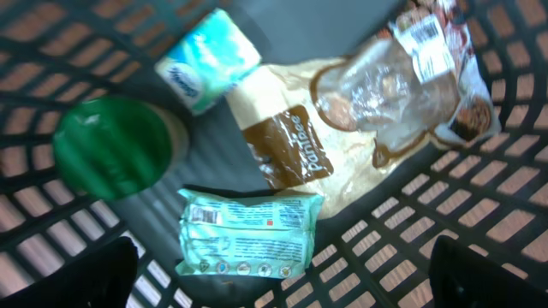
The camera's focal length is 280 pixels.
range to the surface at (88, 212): 0.22 m.
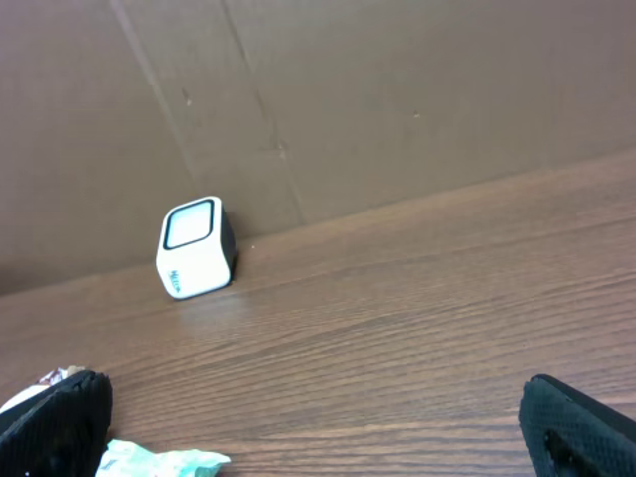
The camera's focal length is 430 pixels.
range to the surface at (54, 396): 0.08 m.
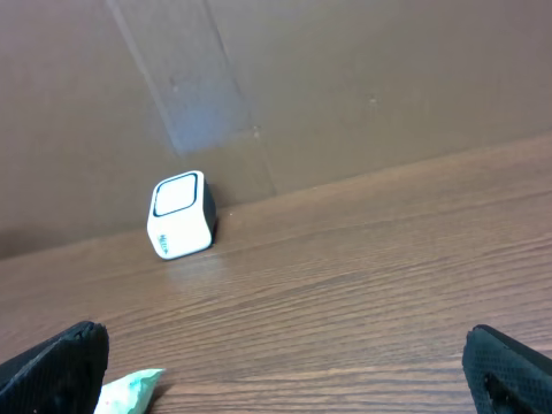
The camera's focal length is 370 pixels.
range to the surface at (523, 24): 0.47 m.
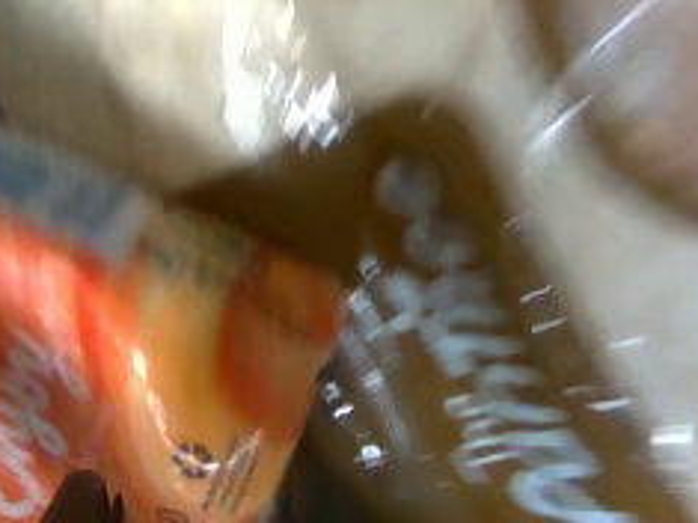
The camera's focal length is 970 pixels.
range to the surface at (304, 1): 0.12 m.
